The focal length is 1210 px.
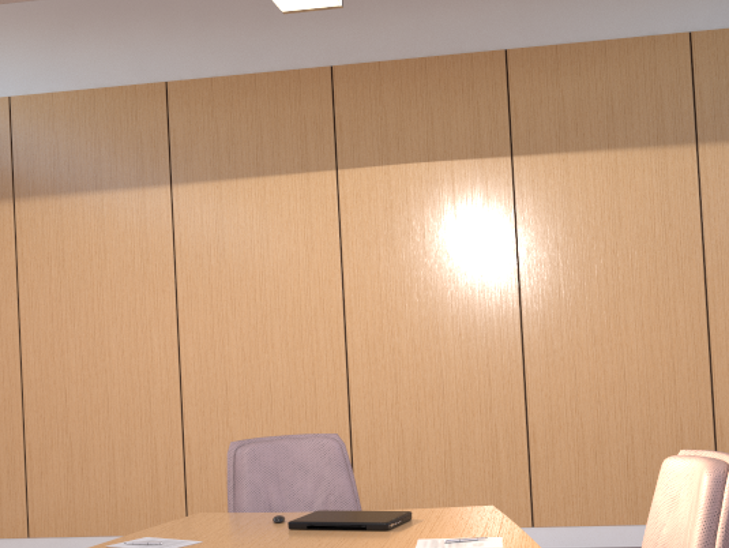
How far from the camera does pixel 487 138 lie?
24.5ft

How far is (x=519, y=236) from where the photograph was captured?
740 cm

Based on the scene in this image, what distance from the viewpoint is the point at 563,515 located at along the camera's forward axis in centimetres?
728

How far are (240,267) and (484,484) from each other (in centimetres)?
203

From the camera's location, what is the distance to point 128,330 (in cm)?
775

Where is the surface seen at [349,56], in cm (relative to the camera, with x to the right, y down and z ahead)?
(-10, -136, 762)

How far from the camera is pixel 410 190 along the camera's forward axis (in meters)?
7.51

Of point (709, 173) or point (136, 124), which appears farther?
point (136, 124)

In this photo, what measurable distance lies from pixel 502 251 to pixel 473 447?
1210mm

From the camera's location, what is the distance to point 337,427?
752 cm

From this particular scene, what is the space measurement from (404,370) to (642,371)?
143 centimetres

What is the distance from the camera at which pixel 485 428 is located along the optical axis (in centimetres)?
738

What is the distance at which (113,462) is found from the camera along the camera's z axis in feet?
25.3

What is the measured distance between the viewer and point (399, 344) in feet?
24.5

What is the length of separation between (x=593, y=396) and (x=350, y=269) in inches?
65.5

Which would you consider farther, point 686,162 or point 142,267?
point 142,267

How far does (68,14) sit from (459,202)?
9.40 feet

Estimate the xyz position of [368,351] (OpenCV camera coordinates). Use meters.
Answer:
(0.02, 0.48, 7.51)

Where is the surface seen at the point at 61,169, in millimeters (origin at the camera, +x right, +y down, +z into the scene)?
(-1983, -683, 7866)

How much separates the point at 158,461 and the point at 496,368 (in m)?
2.23
